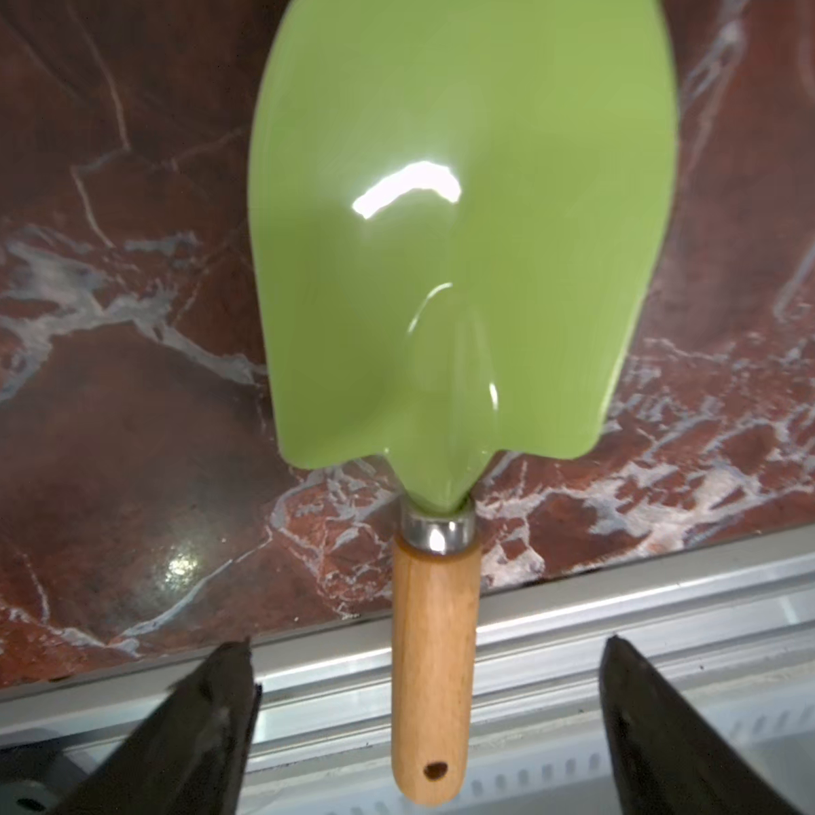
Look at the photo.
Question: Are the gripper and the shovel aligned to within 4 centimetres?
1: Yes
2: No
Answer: 2: No

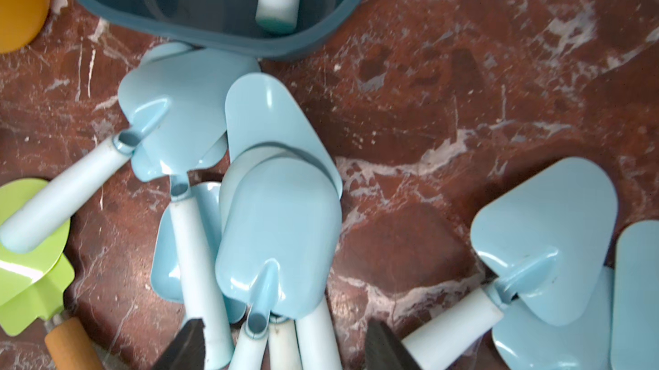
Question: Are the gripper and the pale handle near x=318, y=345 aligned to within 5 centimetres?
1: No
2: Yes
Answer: 1: No

